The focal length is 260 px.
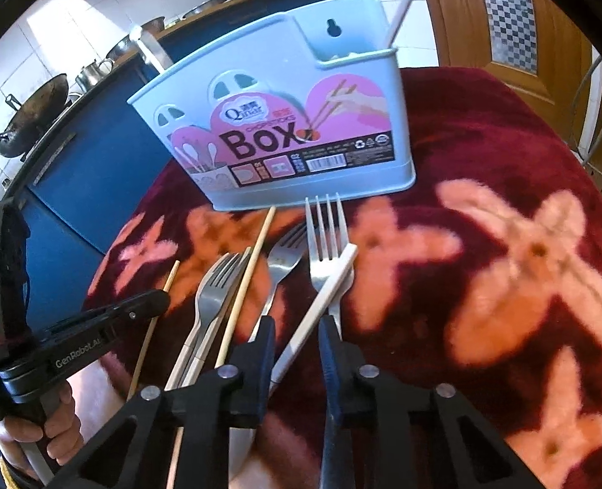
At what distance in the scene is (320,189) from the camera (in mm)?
195

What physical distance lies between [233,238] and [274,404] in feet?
0.437

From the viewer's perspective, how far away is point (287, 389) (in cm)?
11.9

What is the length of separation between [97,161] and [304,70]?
59.5cm

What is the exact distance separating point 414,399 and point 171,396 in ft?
0.258

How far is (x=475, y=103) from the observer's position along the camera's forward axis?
221 mm

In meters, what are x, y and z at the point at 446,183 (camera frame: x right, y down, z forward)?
(0.110, -0.048, 0.170)

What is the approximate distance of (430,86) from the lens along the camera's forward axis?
269mm

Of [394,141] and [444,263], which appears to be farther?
[394,141]

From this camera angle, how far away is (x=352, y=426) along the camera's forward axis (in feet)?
0.208

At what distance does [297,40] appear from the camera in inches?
4.08

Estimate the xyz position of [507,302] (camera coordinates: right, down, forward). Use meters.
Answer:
(0.110, 0.029, 0.102)

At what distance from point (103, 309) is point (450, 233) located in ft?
0.857

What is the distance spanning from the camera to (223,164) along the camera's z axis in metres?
0.188

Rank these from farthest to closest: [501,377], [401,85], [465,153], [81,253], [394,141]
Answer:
[81,253]
[465,153]
[394,141]
[401,85]
[501,377]

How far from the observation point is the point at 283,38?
0.103 m

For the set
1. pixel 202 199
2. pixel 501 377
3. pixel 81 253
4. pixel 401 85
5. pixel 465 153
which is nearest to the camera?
pixel 501 377

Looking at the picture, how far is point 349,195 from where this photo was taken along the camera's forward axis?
0.636ft

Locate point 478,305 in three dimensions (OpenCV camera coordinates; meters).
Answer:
(0.093, 0.030, 0.109)

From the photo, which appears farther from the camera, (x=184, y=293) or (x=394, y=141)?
(x=184, y=293)

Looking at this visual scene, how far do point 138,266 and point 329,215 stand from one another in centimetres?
20.6

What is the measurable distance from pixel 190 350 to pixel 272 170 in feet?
0.462

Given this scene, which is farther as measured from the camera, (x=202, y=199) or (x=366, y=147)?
(x=202, y=199)
